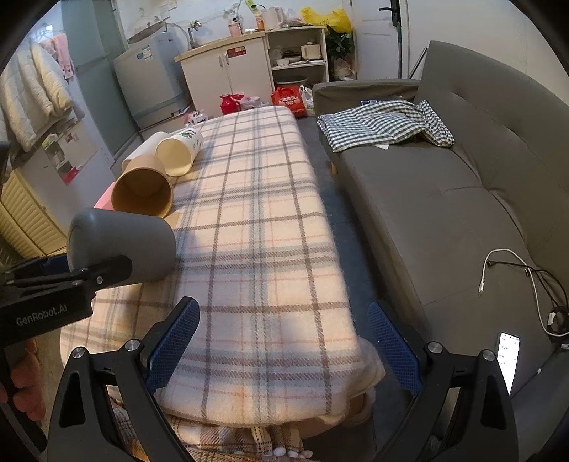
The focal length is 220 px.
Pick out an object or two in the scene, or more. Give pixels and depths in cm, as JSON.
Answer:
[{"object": "grey sofa", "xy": [462, 185], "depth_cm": 50.6}, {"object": "table", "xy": [256, 220], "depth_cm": 24.2}, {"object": "grey cup", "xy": [121, 245], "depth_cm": 13.2}]

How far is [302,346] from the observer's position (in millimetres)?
154

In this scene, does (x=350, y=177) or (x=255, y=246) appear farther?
(x=350, y=177)

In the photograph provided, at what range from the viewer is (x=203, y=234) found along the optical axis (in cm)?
24.1

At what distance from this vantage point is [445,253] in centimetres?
39.4

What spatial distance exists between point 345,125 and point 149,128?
1.767 m

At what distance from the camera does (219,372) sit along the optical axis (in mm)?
146

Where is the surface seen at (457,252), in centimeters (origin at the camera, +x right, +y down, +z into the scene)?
(39.7, 3.0, 38.8)

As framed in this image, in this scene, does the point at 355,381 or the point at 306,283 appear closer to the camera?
the point at 355,381

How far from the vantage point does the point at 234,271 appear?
20.5 centimetres

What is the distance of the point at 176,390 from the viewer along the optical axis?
0.135m

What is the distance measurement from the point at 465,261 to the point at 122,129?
2.278m

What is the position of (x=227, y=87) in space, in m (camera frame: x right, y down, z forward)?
(-0.482, -1.268, 1.474)

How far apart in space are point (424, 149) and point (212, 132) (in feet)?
2.320

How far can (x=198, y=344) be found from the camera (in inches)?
6.43

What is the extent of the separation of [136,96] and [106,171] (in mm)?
758

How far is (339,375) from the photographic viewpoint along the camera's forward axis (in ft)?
0.445

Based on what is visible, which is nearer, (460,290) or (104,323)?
(104,323)
